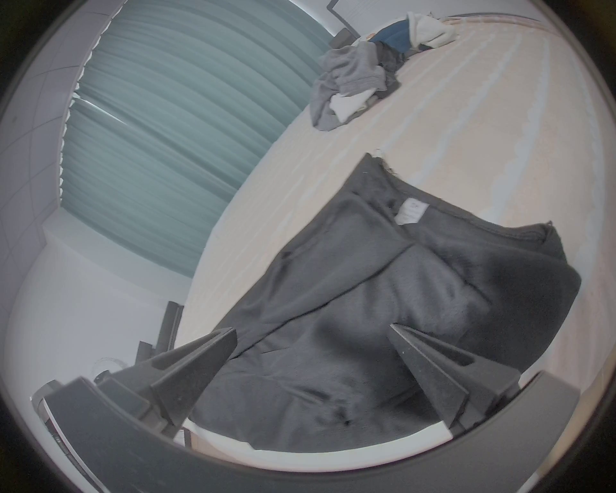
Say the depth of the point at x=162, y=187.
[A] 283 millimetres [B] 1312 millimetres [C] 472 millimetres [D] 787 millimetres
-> B
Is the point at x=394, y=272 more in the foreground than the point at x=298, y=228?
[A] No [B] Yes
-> B
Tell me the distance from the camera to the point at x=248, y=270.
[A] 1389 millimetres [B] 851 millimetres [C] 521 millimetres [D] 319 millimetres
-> D
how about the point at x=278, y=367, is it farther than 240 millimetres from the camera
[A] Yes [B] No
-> B
